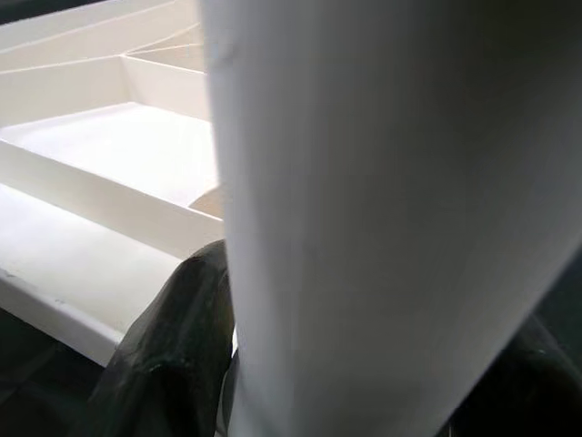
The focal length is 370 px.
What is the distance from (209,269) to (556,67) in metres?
0.064

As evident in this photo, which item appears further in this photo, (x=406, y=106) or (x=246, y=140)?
(x=246, y=140)

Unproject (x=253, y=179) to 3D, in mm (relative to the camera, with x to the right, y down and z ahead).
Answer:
(-7, -6, 72)

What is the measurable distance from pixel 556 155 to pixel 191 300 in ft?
0.218

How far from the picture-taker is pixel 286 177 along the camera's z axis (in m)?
0.064

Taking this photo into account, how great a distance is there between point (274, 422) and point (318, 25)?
6.6 cm

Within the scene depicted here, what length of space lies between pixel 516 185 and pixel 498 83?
2.0 centimetres

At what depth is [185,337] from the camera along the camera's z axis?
0.198 feet

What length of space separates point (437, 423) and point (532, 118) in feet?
0.180

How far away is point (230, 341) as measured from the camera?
73 millimetres

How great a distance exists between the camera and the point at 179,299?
0.215 feet

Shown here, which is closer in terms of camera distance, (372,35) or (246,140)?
(372,35)

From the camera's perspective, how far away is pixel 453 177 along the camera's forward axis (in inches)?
2.19

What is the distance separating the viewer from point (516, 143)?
5.7 centimetres

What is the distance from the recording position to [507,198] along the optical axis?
6.2 cm

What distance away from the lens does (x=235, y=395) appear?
7.1 cm

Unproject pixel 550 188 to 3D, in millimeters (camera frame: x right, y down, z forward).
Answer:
(46, -4, 65)

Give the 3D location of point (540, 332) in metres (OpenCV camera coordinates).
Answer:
(0.044, 0.021, 0.065)

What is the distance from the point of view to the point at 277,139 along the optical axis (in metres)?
0.064

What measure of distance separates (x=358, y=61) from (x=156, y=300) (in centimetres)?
5.3
